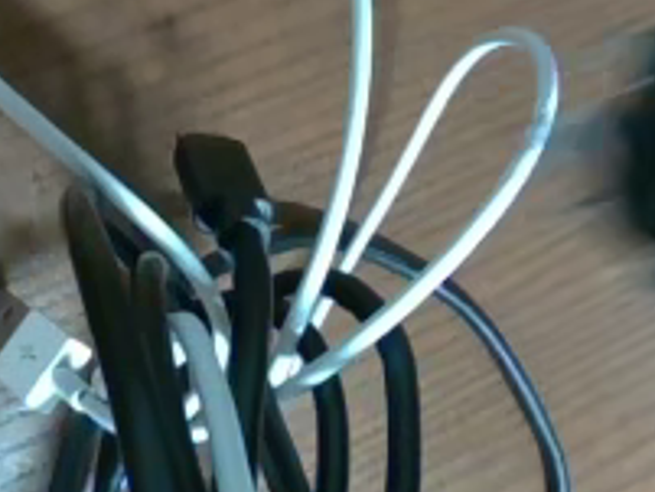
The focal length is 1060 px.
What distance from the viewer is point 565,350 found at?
26.5 centimetres

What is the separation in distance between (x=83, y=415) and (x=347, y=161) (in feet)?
0.239

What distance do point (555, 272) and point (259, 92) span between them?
9.1 cm

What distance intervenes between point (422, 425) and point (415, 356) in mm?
17

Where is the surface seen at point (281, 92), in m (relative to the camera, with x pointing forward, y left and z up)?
(0.214, 0.009, 0.030)

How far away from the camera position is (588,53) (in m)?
0.254

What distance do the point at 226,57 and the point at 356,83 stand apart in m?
0.029

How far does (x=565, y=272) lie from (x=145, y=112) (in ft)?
0.375

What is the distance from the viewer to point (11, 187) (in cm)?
18.8

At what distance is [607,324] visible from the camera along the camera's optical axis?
10.66 inches

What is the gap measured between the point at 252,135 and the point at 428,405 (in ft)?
0.255

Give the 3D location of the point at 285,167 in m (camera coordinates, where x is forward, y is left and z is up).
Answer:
(0.217, 0.009, 0.015)

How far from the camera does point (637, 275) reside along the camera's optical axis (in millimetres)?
274

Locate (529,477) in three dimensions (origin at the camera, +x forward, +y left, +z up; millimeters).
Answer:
(266, -51, -59)

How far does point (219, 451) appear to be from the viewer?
8.6cm

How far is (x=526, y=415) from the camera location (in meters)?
0.262

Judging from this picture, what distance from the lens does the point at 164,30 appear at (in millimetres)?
199

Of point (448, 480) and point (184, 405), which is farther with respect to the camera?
point (448, 480)

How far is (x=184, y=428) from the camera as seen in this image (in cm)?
8.7
